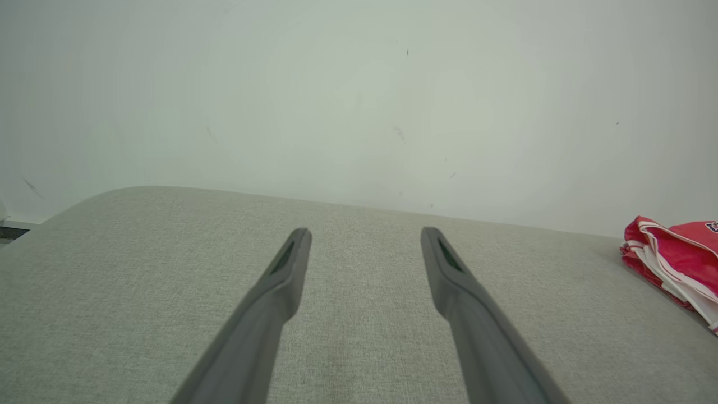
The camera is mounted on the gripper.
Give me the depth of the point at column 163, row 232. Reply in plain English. Depth: 29.4 centimeters.
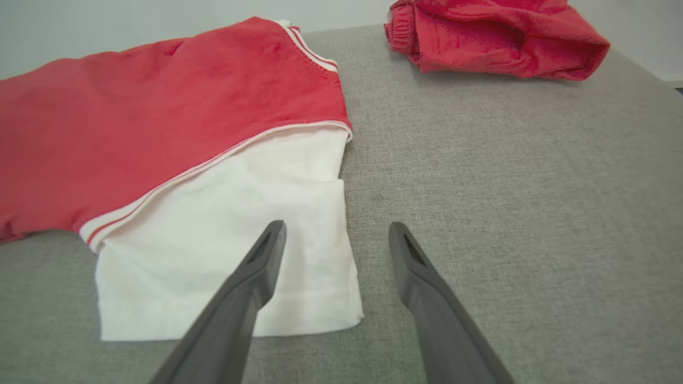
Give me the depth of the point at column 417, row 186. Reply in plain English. Depth: 15.0 centimeters.
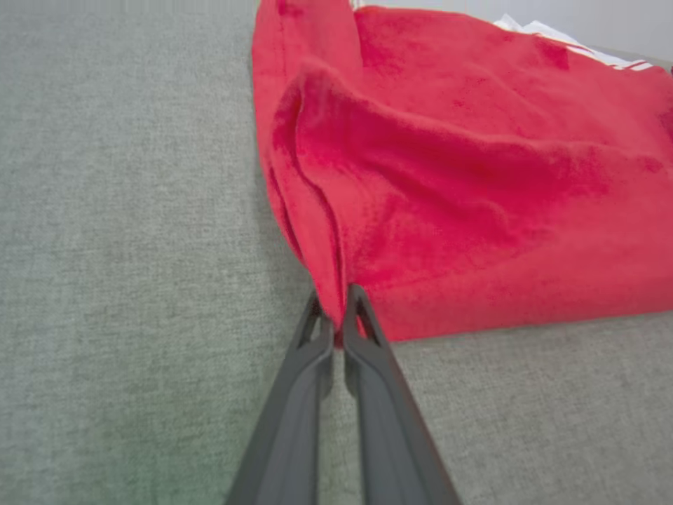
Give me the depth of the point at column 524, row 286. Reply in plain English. Depth: 13.7 centimeters.
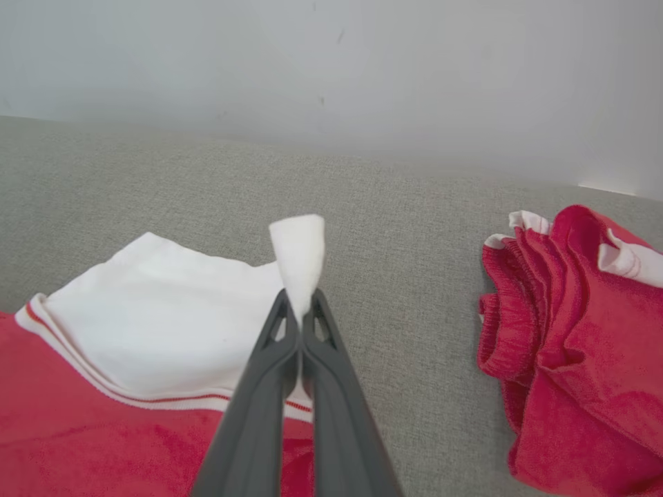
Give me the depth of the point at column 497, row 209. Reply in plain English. Depth: 27.8 centimeters.
